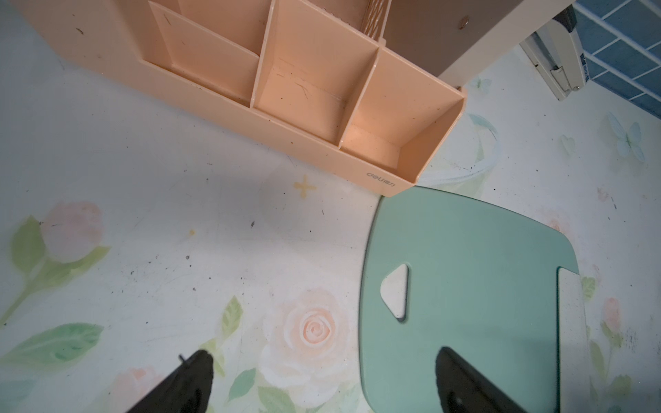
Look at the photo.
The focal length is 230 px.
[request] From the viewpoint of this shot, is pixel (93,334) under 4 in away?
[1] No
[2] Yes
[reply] 1
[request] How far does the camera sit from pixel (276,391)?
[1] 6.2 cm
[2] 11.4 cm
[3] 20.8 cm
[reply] 3
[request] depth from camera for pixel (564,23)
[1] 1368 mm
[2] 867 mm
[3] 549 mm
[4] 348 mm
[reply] 4
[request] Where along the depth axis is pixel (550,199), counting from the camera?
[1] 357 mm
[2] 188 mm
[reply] 1
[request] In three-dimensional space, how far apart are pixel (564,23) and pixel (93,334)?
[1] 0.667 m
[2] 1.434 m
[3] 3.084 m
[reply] 1
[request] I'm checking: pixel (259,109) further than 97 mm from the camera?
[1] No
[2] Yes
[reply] 2
